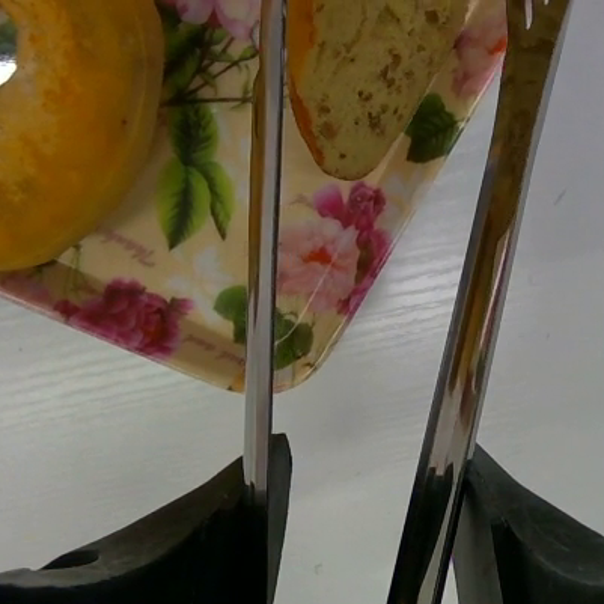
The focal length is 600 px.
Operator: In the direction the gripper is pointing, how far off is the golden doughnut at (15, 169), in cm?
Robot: 3.2 centimetres
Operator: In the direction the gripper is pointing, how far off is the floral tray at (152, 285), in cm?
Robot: 5.3 centimetres
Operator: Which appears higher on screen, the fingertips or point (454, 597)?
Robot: the fingertips
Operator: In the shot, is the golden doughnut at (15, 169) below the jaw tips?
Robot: no
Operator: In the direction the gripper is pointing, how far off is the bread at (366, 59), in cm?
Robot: 6.7 centimetres
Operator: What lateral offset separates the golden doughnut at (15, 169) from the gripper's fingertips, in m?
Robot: left by 0.074 metres
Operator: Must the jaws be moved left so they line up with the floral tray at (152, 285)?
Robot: yes
